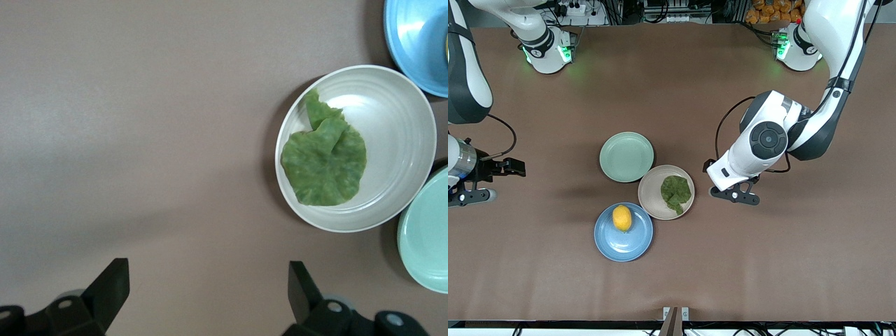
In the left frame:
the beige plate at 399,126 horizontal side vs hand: Right.
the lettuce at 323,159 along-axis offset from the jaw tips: 6.4 in.
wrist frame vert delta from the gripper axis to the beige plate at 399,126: Up: 4.0 in.
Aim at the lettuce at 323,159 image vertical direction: Up.
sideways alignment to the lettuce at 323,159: Right: 4.9 in.
